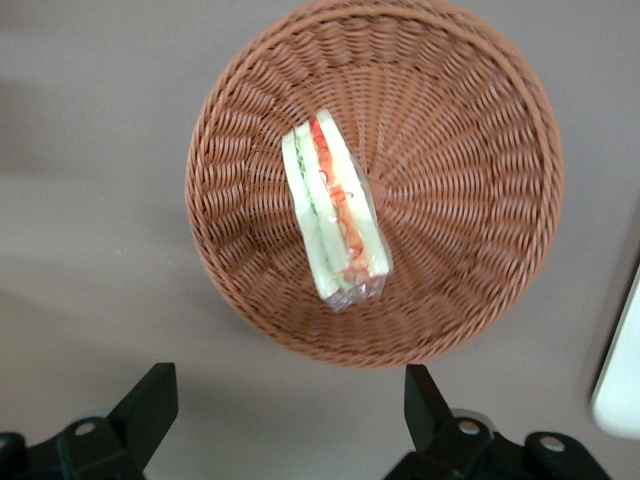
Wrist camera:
> Please tell me how far I should go up or down in the gripper frame to center on the basket at (470, 200). (in cm)
Don't guess: give "skip" if it isn't shown.
6.1 up
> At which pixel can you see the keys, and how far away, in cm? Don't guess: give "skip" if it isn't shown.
skip
> Can you see the sandwich? (Y/N)
Y
